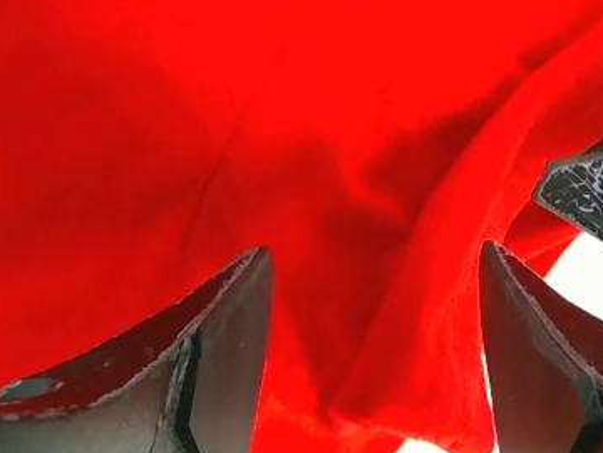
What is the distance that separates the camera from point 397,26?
170 mm

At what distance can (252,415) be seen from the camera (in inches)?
5.03

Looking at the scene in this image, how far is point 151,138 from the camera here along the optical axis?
0.148 meters

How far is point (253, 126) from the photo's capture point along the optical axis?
0.160 meters

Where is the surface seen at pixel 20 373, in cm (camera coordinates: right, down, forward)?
(-5.9, 3.1, 14.9)

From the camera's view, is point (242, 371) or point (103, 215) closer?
point (242, 371)

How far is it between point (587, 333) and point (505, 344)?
0.082ft

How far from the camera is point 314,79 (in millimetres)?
163

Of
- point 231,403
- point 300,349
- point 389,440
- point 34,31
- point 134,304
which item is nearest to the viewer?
point 231,403

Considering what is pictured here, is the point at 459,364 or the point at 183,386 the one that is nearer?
the point at 183,386

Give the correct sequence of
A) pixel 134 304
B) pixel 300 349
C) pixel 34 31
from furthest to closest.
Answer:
pixel 300 349
pixel 134 304
pixel 34 31

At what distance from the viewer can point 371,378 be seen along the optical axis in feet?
0.528

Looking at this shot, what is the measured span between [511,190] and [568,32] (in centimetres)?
5.9

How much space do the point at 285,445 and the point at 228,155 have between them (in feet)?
0.289

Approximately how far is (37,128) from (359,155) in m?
0.077

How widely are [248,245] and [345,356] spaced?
42 millimetres

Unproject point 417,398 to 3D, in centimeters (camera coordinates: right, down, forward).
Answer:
(2.8, 4.1, 15.6)

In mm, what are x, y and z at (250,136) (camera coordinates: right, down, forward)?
(-12, -22, 160)

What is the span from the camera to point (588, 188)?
176 mm

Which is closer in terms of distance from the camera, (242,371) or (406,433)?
(242,371)

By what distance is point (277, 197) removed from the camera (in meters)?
0.167

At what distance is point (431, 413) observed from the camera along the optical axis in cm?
15.7

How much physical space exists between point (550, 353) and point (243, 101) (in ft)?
0.322
